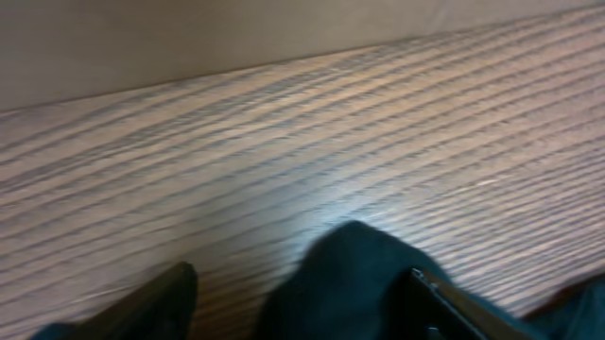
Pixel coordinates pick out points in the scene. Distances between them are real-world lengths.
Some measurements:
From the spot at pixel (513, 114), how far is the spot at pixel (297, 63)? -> 11.0 cm
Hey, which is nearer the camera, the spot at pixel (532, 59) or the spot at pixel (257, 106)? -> the spot at pixel (257, 106)
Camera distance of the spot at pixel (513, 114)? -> 15.1 cm
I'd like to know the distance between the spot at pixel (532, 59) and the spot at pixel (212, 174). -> 17.8 cm
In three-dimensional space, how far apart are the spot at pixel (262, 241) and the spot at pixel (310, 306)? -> 3.0 cm
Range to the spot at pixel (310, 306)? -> 10.8 cm
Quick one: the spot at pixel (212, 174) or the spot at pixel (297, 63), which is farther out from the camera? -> the spot at pixel (297, 63)
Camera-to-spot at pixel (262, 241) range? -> 11.9 cm
